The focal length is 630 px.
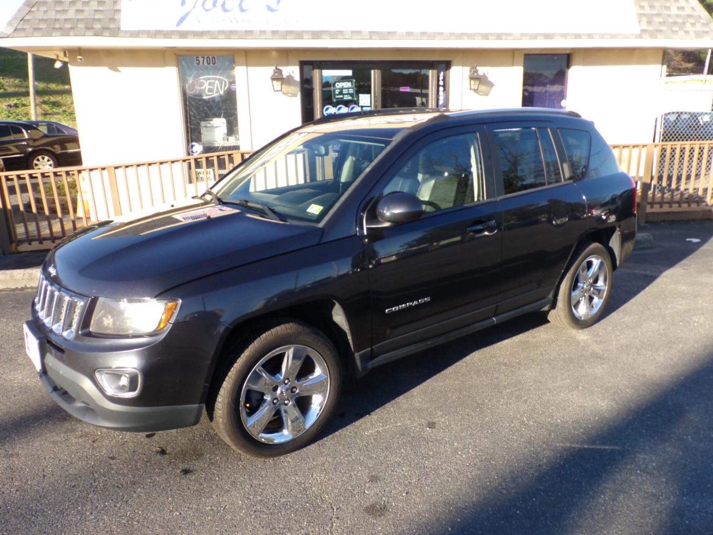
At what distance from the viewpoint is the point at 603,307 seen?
549 centimetres

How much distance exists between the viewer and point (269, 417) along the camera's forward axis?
11.4 ft

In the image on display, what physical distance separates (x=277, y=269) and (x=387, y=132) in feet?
4.47

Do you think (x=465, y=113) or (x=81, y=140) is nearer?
(x=465, y=113)

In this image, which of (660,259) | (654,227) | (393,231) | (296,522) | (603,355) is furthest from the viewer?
(654,227)

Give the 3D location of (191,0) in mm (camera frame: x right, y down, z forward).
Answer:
(-2313, -3747, 8931)

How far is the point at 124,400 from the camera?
3091 mm

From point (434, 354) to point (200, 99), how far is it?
21.2 ft

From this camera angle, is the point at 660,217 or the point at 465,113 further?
the point at 660,217

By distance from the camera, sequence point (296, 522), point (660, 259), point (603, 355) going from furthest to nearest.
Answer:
1. point (660, 259)
2. point (603, 355)
3. point (296, 522)

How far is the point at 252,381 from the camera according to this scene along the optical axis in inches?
133

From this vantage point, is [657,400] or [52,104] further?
[52,104]

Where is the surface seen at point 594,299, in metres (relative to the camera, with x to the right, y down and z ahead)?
(2.05, 0.28, 5.43)

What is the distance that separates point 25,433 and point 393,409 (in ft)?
7.40

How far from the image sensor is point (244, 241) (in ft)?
11.3

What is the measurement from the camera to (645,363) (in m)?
4.69

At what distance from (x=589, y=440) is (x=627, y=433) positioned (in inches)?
10.0

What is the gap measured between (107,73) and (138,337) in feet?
24.4

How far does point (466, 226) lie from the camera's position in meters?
4.14

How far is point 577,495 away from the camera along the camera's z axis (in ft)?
10.4

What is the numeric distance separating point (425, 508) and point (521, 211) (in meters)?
2.26

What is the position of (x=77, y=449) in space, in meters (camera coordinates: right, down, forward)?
(-1.61, 1.05, 3.69)

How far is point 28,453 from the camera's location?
366 cm
